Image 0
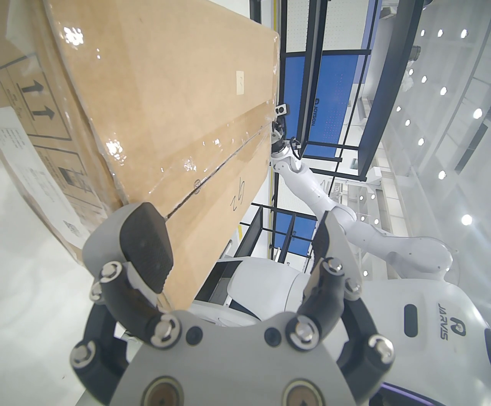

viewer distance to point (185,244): 15.6 cm
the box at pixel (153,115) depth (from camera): 9.5 cm
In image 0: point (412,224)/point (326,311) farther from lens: point (412,224)
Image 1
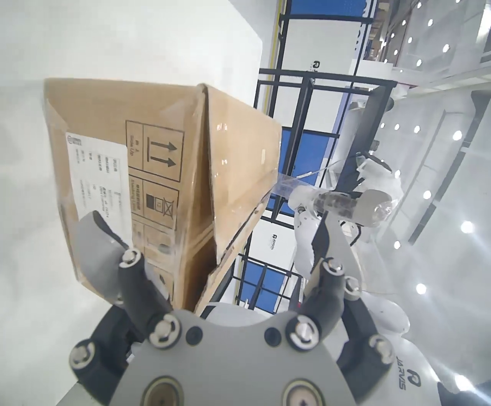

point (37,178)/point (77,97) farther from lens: point (37,178)
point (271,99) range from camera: 264.3 cm
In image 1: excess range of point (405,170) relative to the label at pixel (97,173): 392.6 cm
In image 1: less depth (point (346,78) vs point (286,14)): point (346,78)
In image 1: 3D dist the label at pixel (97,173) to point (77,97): 5.9 cm
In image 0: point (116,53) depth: 7.1 cm
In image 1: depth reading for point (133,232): 14.8 cm
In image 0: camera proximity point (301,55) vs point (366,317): point (366,317)
